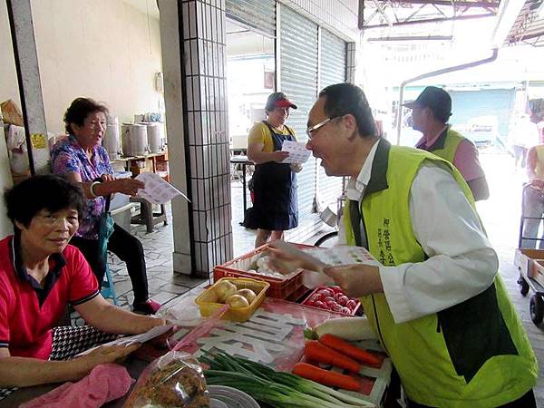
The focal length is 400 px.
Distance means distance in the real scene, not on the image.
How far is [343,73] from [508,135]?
1374cm

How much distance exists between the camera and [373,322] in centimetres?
137

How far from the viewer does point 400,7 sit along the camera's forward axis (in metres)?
7.63

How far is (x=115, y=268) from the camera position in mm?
4355

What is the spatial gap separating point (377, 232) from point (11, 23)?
2240 millimetres

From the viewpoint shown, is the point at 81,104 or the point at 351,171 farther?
the point at 81,104

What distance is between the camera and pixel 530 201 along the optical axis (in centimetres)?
426

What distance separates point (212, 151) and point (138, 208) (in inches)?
133

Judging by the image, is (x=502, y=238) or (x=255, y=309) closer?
(x=255, y=309)

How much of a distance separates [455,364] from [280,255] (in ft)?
1.95

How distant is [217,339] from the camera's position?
144 cm

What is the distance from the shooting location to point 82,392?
108 cm

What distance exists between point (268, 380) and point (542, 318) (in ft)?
10.3

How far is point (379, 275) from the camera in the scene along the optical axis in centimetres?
110

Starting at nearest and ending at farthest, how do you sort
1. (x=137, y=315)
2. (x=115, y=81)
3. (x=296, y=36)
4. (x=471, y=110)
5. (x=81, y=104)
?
(x=137, y=315), (x=81, y=104), (x=296, y=36), (x=115, y=81), (x=471, y=110)

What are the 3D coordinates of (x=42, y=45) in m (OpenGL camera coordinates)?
(-3.51, 2.42, -6.07)

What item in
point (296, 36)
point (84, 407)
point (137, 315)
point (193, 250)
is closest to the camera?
point (84, 407)

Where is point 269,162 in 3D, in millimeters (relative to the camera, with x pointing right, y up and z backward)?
(-21, 383, -3691)

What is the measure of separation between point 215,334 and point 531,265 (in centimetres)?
298

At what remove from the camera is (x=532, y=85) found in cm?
1512

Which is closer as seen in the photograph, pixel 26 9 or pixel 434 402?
pixel 434 402

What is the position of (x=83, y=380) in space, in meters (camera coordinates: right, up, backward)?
(-0.53, -0.50, -1.12)

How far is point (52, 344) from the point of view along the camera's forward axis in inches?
67.4
